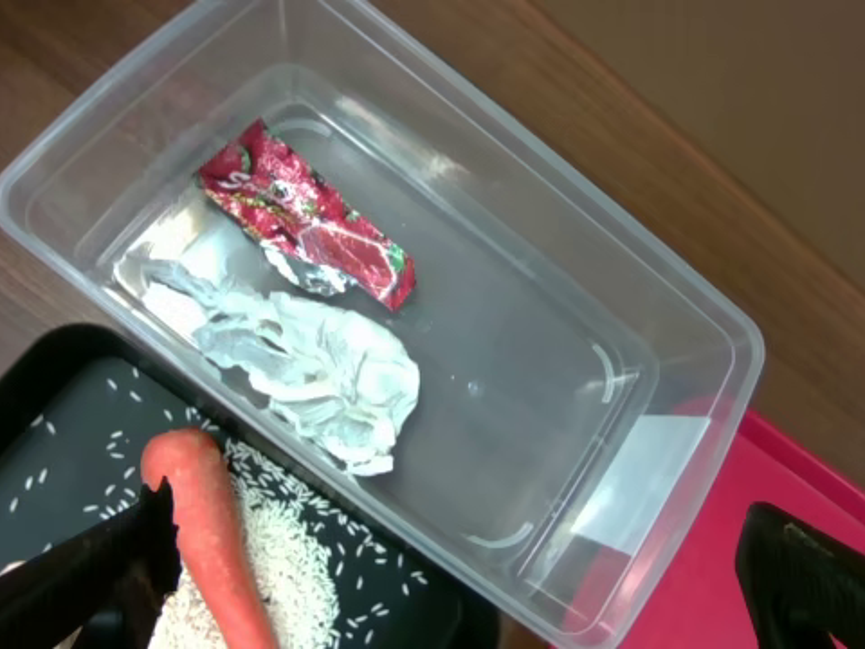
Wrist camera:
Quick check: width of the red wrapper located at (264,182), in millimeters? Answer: 49 millimeters
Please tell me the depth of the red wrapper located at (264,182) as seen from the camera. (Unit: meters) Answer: 0.345 meters
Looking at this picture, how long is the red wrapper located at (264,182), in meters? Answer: 0.137 meters
